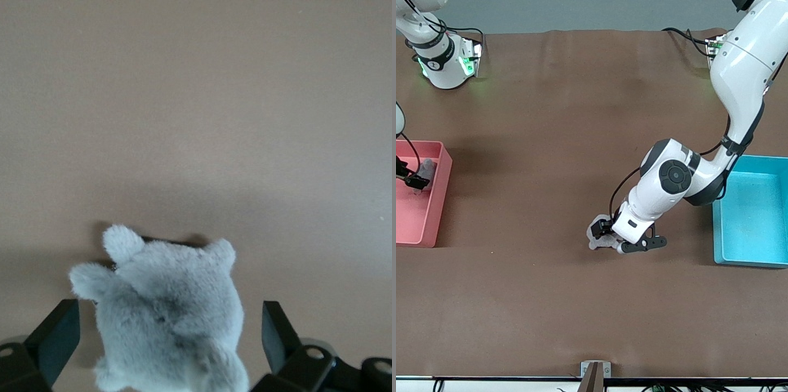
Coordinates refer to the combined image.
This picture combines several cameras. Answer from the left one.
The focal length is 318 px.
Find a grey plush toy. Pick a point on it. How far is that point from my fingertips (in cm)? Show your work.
Where the fingertips would meet: at (170, 319), depth ~ 16.4 cm
Grey plush toy: at (167, 310), depth ~ 17.3 cm
Forward = object depth - fingertip depth = 17.3 - 16.4 = 0.9 cm
Right of the fingertips ~ -0.2 cm
Down from the fingertips ~ -0.1 cm
Distance = sqrt(forward**2 + right**2 + down**2) = sqrt(0.9**2 + (-0.2)**2 + (-0.1)**2) = 0.9 cm
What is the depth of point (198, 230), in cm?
23.4
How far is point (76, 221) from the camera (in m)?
0.204
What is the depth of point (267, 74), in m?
0.236
